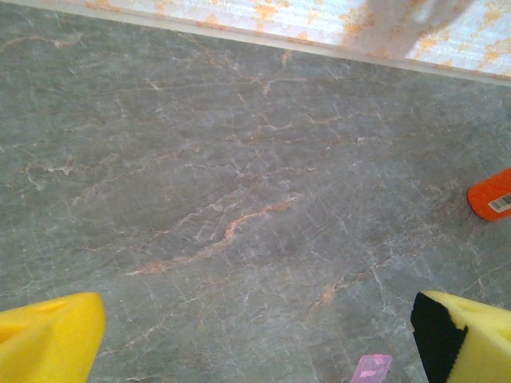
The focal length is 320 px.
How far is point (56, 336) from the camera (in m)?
0.07
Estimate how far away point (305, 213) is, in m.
0.34
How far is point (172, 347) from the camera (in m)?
0.25
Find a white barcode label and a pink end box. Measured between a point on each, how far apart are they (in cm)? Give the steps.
White barcode label: pixel (501, 203), depth ≈ 37.4 cm
Pink end box: pixel (373, 367), depth ≈ 24.3 cm
Offset across the image ≈ 23.9 cm
Depth offset = 37.4 − 24.3 = 13.1 cm
Distance = √(offset across the image² + depth offset²) = √(23.9² + 13.1²) = 27.3 cm
